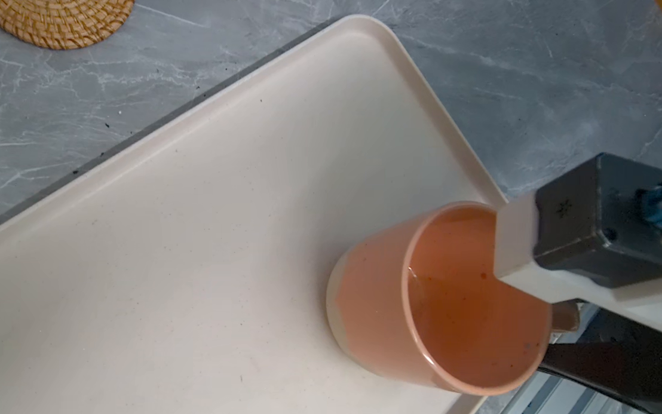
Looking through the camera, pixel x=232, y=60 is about 29.7 cm away.
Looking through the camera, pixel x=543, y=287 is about 16.5 cm away.
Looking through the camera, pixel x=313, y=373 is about 26.1 cm away.
